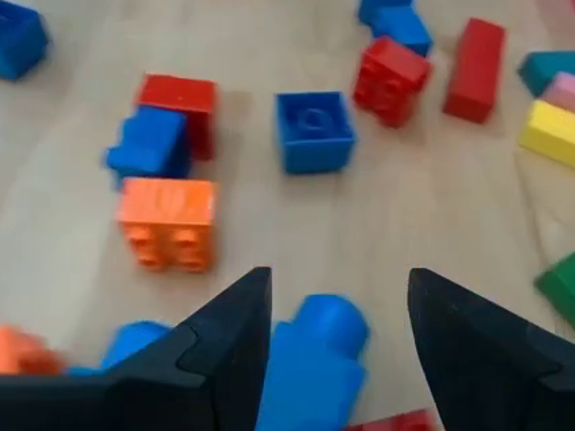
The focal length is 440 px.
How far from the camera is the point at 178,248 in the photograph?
0.162 metres

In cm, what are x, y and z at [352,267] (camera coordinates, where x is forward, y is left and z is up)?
(18.3, -2.7, -2.2)

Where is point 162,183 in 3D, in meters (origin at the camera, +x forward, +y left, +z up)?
(0.161, 0.046, 0.012)

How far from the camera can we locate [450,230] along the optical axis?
0.645 ft

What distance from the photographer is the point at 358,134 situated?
0.225 meters

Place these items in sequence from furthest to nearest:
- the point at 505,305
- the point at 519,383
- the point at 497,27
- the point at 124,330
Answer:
1. the point at 497,27
2. the point at 505,305
3. the point at 124,330
4. the point at 519,383

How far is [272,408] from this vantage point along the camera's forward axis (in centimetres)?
12.3

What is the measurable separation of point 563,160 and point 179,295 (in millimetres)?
202

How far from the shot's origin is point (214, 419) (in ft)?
0.203

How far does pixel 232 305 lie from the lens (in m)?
0.083

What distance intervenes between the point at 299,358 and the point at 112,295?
0.267 ft

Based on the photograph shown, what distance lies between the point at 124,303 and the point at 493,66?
225 mm

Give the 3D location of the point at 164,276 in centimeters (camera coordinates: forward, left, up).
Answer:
(17.5, 4.9, -2.4)

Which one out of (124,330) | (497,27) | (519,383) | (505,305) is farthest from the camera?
(497,27)

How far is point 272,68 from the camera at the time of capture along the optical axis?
248 mm

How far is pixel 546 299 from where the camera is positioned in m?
0.180

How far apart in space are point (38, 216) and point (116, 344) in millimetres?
84

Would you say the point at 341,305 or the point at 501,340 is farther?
the point at 341,305

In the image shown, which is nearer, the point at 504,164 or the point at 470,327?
the point at 470,327

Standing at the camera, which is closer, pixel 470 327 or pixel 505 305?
pixel 470 327

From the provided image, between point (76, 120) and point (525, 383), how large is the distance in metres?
0.219

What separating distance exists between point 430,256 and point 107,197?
144mm

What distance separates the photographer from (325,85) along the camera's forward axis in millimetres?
243
